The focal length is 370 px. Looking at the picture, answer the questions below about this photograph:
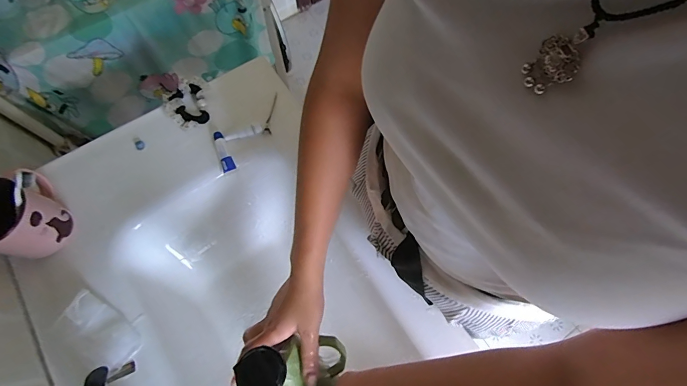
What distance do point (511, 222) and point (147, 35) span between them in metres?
0.855

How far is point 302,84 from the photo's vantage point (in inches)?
67.35

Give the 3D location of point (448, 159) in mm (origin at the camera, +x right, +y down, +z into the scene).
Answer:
(59, -19, 203)

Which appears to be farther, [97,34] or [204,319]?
[97,34]

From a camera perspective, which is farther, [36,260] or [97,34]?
[97,34]

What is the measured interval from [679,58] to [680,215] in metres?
0.053

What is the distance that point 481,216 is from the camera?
199 mm

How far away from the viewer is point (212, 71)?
37.95 inches

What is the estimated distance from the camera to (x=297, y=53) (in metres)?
1.725

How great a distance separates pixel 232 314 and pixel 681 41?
646 millimetres

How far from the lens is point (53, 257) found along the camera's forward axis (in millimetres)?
533

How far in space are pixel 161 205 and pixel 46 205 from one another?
5.43 inches

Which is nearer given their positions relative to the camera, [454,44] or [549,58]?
[549,58]

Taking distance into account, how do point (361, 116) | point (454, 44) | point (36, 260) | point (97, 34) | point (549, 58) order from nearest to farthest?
point (549, 58) < point (454, 44) < point (361, 116) < point (36, 260) < point (97, 34)

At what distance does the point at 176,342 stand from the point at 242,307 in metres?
0.110

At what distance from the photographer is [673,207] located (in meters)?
0.126

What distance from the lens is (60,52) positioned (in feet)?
2.352

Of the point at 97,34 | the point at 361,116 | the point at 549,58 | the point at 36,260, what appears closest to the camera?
the point at 549,58

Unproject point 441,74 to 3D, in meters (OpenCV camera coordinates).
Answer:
(0.051, -0.061, 0.185)

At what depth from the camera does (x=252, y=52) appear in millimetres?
971

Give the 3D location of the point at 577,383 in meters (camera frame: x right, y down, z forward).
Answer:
(0.158, 0.128, 0.247)

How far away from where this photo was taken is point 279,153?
0.615m

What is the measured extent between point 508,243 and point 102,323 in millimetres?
540
